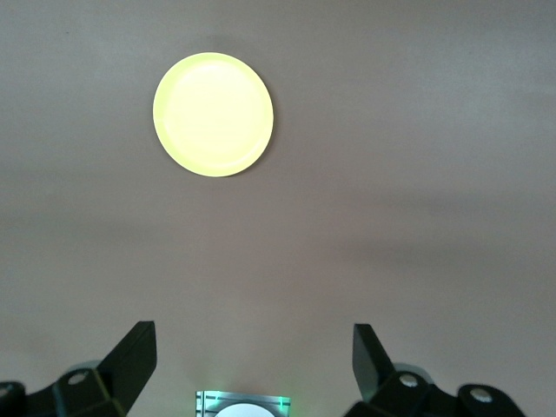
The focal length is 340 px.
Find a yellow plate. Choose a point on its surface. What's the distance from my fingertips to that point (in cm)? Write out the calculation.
Where the fingertips would meet: pixel (258, 332), depth ≈ 16.4 cm
Yellow plate: pixel (213, 116), depth ≈ 52.8 cm
Forward = object depth − fingertip depth = 52.8 − 16.4 = 36.4 cm
Right of the fingertips ≈ -9.4 cm
Down from the fingertips ≈ -20.6 cm
Total distance = √(forward² + right² + down²) = √(36.4² + (-9.4)² + (-20.6)²) = 42.9 cm
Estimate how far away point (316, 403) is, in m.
0.689
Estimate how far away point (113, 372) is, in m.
0.113
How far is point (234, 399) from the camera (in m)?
0.693
